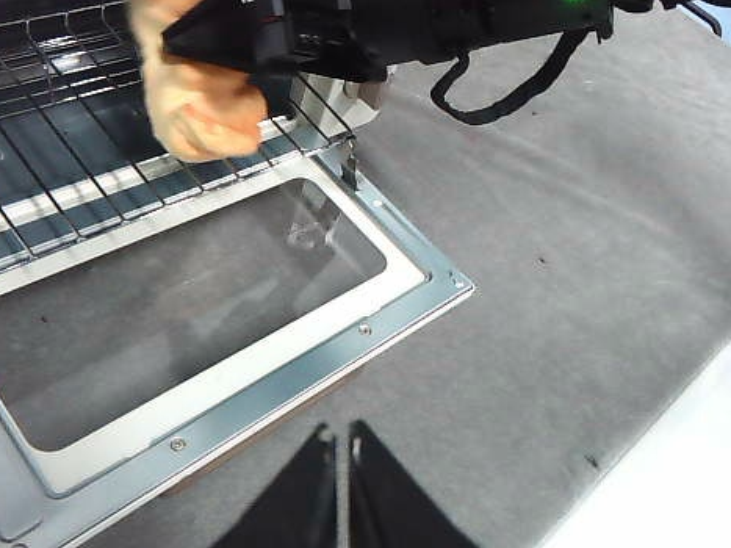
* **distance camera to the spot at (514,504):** 16 inches
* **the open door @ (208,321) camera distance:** 16 inches
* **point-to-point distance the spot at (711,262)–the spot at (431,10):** 16 inches
